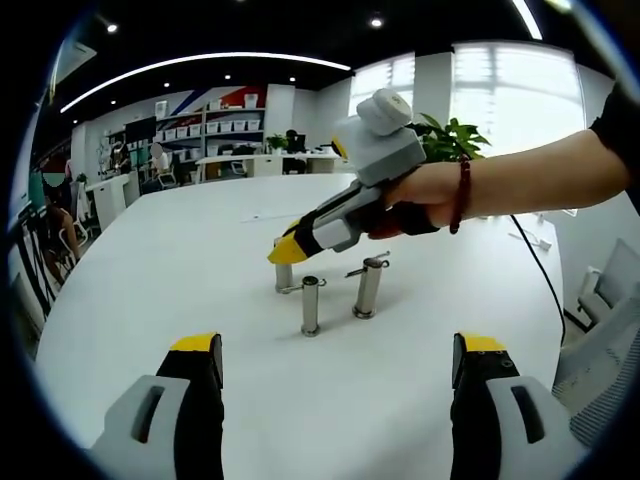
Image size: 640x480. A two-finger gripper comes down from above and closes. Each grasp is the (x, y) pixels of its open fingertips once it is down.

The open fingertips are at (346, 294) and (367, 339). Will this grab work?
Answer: No

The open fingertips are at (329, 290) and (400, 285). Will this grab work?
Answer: Yes

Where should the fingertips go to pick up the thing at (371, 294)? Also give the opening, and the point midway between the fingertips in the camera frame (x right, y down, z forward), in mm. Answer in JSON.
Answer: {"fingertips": [[335, 294], [396, 282]], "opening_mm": 70, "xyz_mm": [36, 46, 209]}

